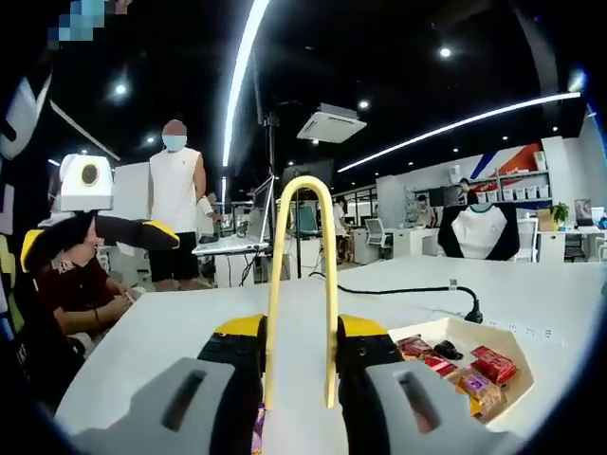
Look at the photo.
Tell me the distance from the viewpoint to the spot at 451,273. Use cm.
50.9 cm
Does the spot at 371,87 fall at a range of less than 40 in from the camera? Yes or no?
no
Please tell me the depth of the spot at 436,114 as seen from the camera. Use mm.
2623 mm
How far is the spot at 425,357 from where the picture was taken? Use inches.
6.2 in
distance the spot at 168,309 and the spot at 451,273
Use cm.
81.9 cm
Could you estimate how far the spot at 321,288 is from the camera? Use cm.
54.3 cm
